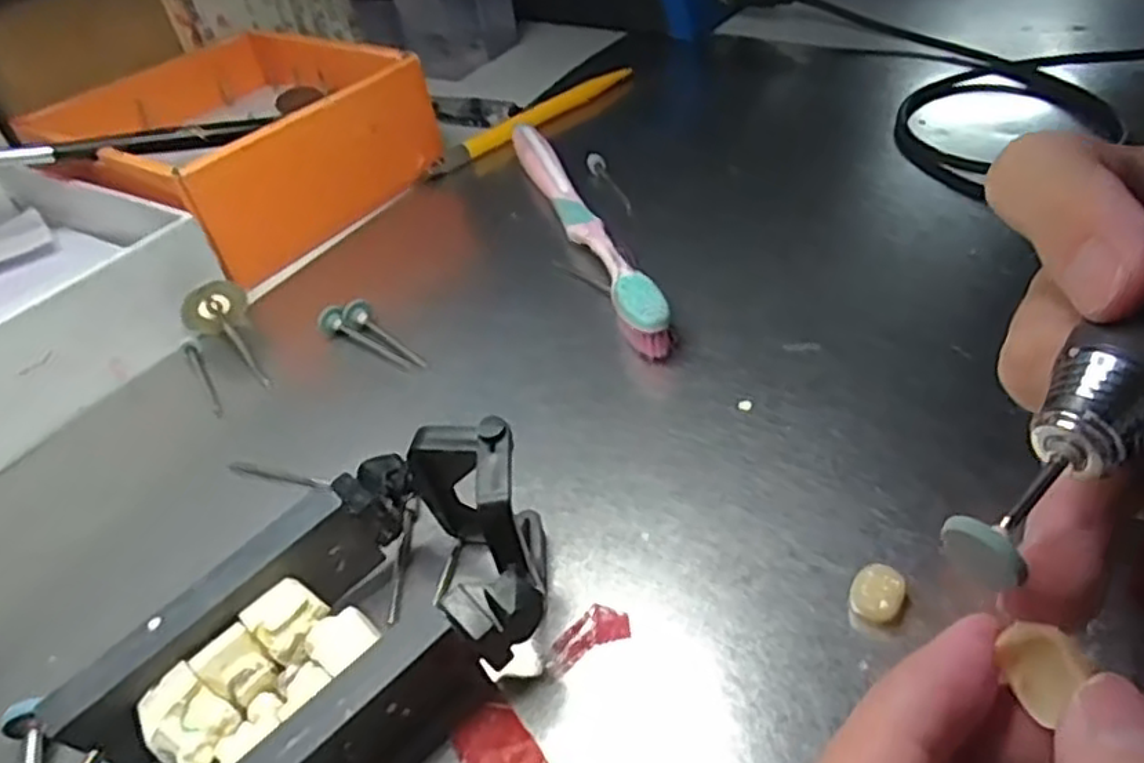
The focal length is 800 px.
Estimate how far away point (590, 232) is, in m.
0.300
